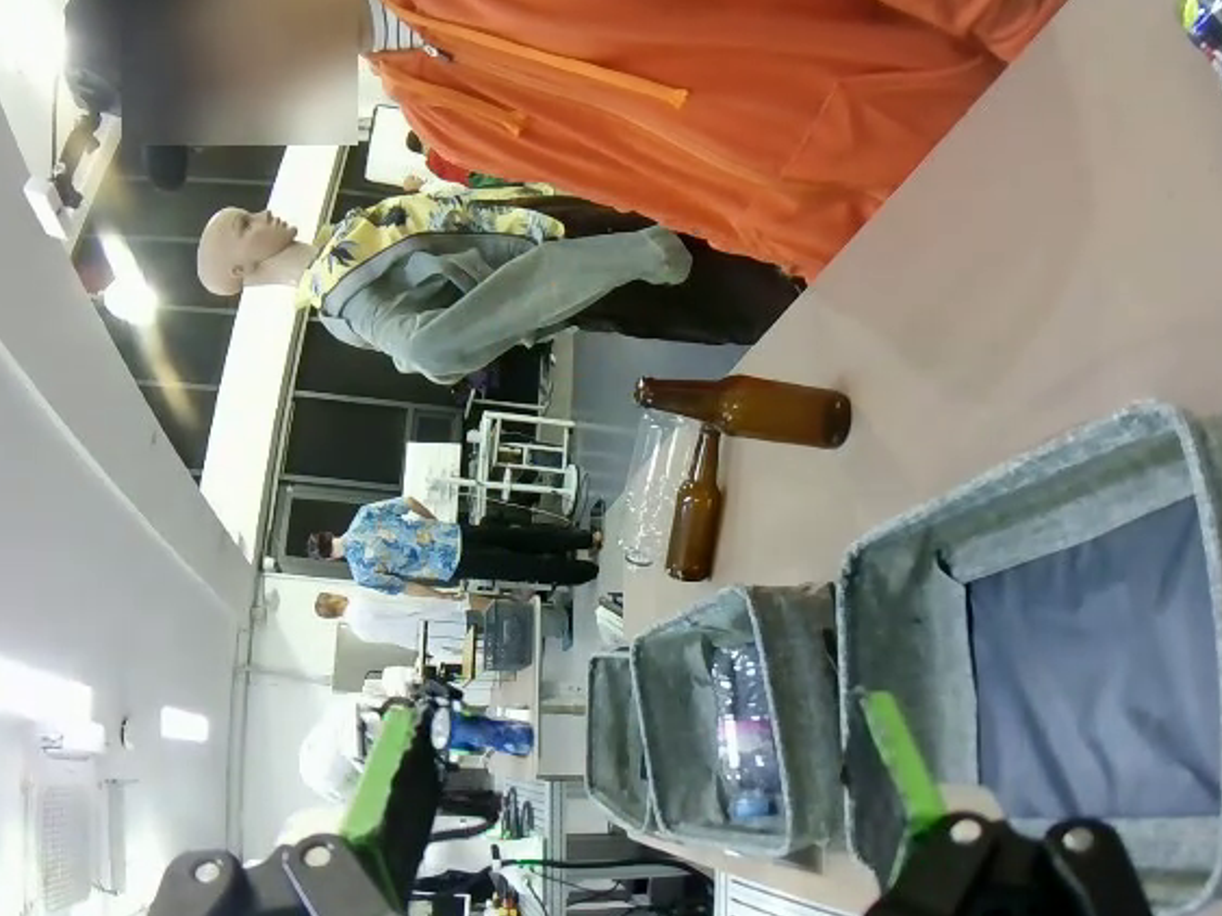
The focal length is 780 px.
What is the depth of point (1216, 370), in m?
0.32
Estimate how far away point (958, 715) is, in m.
0.48
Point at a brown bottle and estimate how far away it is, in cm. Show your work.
Position in the image: (747, 406)
Opposite edges: (738, 434), (748, 376)
Size in the image = sqrt((748 - 738)^2 + (434 - 376)^2) = 59 px
True size ≈ 5.0 cm
Depth = focal length * true size / size in the image = 780 * 5.0 / 59 = 66.1 cm
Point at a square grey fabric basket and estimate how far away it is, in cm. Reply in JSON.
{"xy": [786, 619], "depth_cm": 59.2}
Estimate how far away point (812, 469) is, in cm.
73.6
